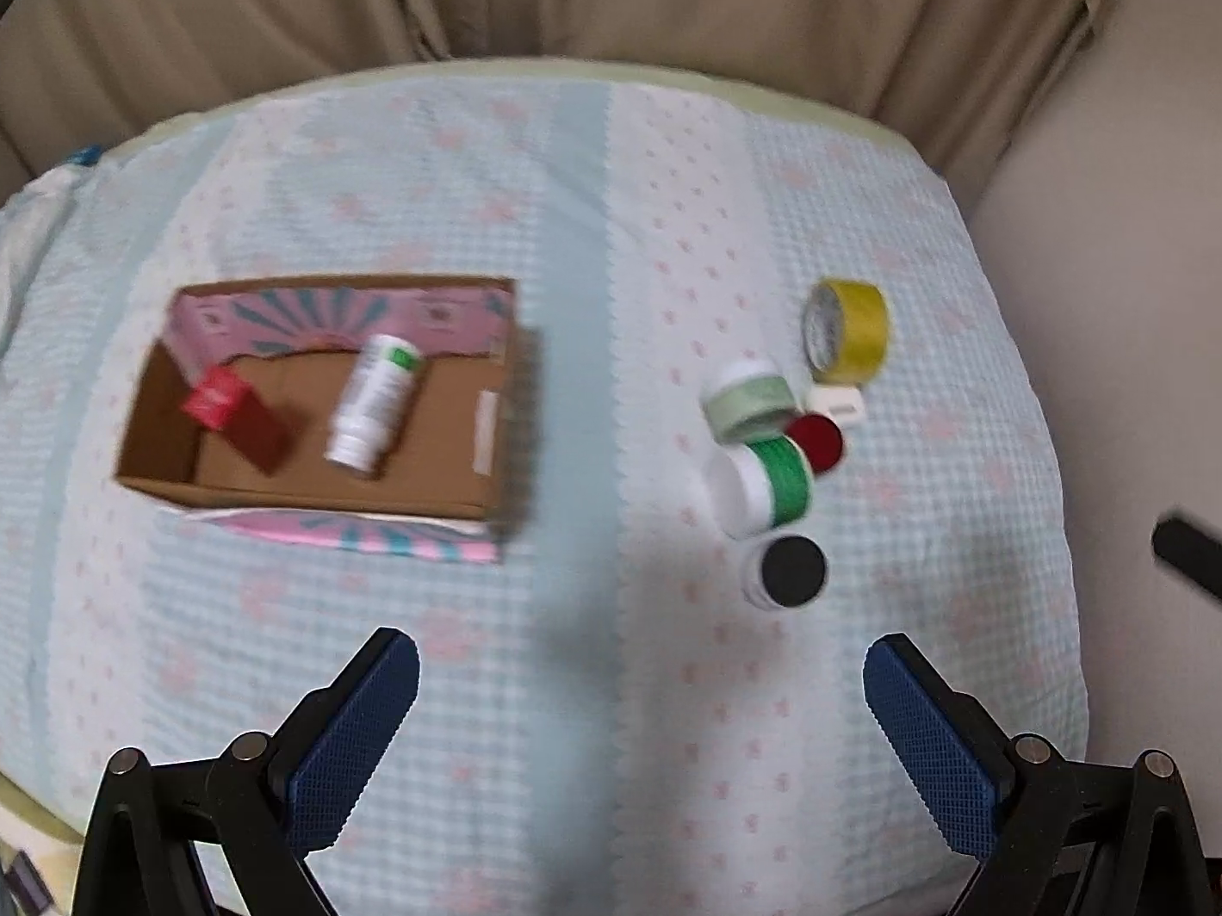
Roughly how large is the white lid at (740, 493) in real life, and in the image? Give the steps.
Real size: about 6.9 cm
Endpoints: (728, 447), (751, 535)
Apparent size = sqrt((751 - 728)^2 + (535 - 447)^2) = 91 px
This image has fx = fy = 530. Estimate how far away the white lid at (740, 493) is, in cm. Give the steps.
Depth = focal length * real size / apparent size = 530 * 6.9 / 91 = 40.2 cm
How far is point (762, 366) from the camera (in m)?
0.418
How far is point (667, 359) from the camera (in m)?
0.466
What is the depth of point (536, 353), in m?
0.446
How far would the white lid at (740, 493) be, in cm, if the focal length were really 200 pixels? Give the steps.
Depth = focal length * real size / apparent size = 200 * 6.9 / 91 = 15.2 cm
